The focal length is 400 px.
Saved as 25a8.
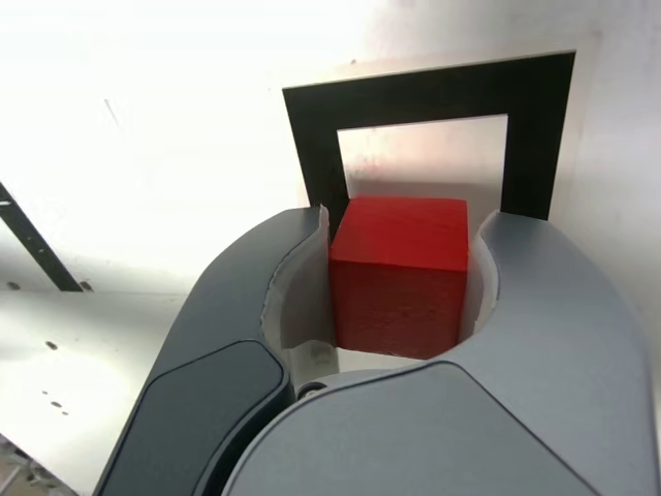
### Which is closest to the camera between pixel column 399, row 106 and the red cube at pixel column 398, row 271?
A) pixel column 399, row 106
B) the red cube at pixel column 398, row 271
B

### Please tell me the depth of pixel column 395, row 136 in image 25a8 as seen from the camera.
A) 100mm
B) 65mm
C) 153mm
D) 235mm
C

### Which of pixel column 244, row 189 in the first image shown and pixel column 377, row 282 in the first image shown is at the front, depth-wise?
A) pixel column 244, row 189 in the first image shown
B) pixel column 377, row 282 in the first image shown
B

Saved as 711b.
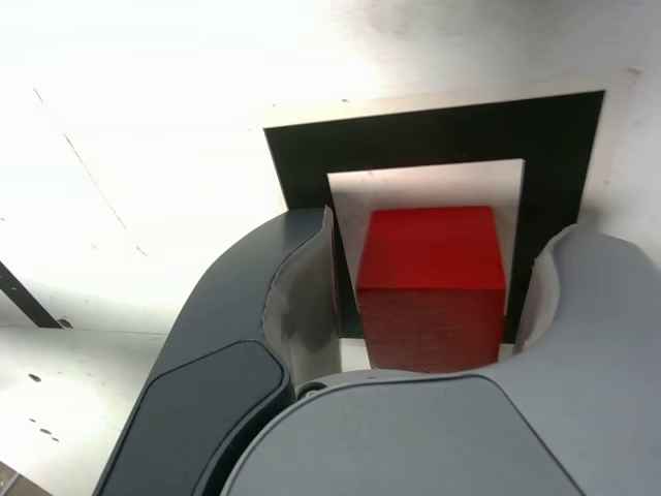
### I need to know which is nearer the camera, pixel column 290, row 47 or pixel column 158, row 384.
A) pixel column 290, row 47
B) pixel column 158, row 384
B

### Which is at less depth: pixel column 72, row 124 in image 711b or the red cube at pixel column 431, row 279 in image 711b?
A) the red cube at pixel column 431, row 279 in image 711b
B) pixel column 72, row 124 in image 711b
A

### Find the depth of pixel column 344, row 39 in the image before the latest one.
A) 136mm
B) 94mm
A

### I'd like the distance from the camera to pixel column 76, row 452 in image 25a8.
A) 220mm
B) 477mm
B

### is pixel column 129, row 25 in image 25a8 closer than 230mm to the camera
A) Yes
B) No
A

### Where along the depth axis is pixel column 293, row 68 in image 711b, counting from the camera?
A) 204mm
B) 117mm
B

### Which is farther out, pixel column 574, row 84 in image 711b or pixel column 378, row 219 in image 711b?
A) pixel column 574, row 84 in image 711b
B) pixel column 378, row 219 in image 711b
B

